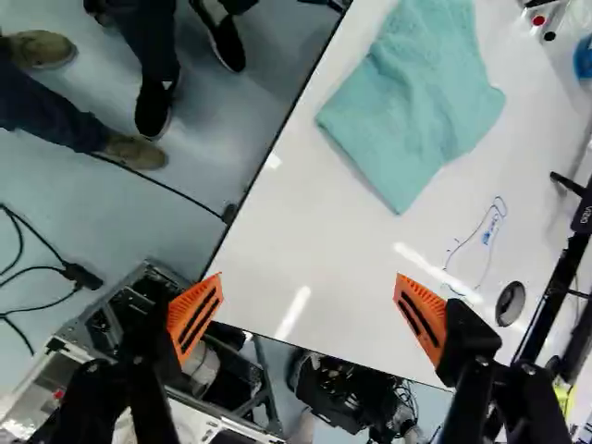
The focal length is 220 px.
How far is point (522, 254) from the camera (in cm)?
39.2
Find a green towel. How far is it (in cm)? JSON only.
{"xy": [416, 97], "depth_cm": 23.6}
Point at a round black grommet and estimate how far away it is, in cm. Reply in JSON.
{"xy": [510, 302], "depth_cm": 39.1}
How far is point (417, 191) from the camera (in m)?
0.28
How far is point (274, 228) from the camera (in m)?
0.23
